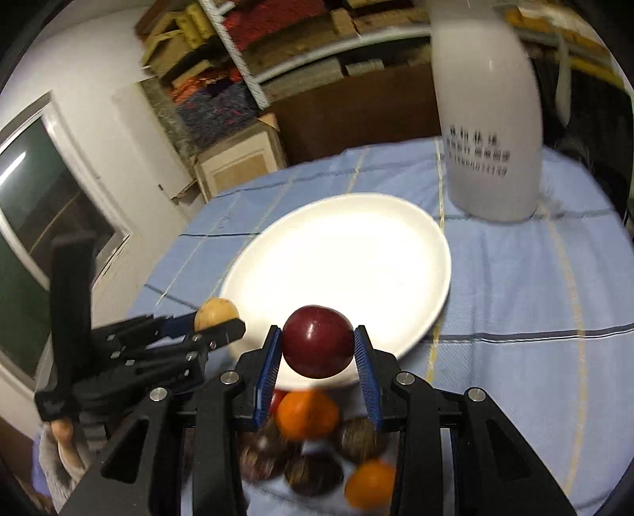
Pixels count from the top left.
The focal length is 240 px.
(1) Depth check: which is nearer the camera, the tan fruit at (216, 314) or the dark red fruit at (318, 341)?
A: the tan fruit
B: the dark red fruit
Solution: B: the dark red fruit
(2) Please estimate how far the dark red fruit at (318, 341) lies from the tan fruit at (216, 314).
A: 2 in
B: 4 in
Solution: B: 4 in
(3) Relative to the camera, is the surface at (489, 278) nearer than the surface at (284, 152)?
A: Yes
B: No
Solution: A: Yes
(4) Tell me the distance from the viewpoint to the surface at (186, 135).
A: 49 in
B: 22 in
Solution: A: 49 in
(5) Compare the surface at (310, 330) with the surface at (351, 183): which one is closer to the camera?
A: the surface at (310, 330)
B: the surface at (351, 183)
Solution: A: the surface at (310, 330)
